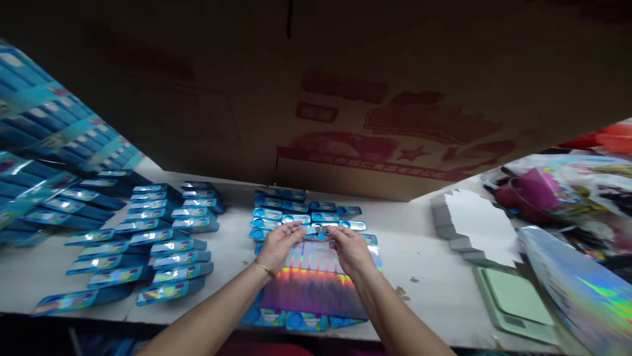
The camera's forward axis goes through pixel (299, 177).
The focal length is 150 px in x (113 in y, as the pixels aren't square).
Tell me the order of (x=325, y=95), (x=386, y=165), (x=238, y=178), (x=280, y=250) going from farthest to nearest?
(x=238, y=178) > (x=386, y=165) > (x=280, y=250) > (x=325, y=95)

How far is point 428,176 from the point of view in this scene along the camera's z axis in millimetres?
444

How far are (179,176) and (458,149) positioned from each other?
0.85 m

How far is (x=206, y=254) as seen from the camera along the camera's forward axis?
1.413 feet

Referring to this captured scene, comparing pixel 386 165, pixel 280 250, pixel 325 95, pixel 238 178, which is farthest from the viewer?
pixel 238 178

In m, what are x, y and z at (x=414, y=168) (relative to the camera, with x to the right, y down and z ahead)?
(0.314, -0.033, 0.419)

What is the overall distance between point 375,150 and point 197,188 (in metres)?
0.52

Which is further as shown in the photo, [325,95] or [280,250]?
[280,250]

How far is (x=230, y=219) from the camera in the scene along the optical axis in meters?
0.51

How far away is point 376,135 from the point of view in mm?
321

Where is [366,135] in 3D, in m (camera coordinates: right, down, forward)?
(0.141, -0.118, 0.323)

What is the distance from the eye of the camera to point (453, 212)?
0.56m

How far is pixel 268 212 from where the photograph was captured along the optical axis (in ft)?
1.44

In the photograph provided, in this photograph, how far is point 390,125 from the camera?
29.6cm

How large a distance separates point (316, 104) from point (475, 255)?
76.3 cm

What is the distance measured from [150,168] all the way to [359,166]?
76.1cm

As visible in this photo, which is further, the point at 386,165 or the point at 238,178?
the point at 238,178

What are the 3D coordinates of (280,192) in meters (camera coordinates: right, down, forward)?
(-0.058, 0.063, 0.490)

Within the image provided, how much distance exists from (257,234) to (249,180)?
326 mm

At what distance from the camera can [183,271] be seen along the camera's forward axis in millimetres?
327

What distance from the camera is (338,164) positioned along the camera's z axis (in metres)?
0.42

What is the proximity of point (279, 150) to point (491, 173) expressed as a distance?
48.78 inches
